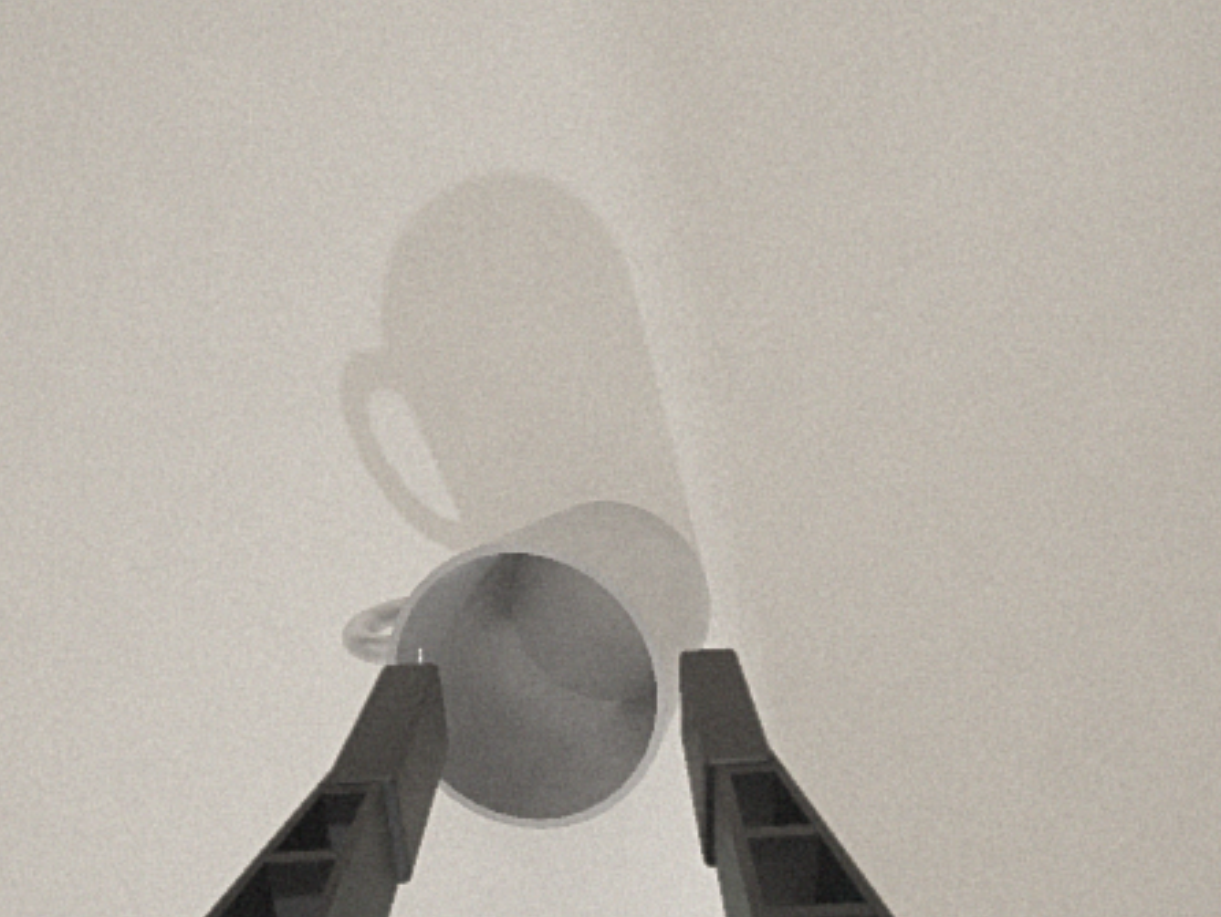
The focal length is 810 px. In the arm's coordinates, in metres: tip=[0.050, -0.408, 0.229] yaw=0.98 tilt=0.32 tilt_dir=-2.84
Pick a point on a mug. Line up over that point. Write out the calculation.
Mug: pixel (551, 658)
Spot straight below the gripper: (695, 541)
Gap right in the image: about -0.062 m
Gap up in the image: about -0.049 m
Image right, in the arm's axes = (cos(yaw), sin(yaw)) = (cos(0.98), sin(0.98)) = (0.557, 0.830)
Image up, in the arm's axes = (-sin(yaw), cos(yaw)) = (-0.830, 0.557)
Move = gap right * image right + gap up * image up = -0.062 * (0.557, 0.830) + (-0.049) * (-0.830, 0.557) = (0.006, -0.079) m
New position = tip + move = (0.050, -0.408) + (0.006, -0.079) = (0.056, -0.487) m
Length of the move = sqrt(0.006^2 + (-0.079)^2) = 0.079 m
Lined up already (within 0.02 m)? 0.079 >= 0.02, so no
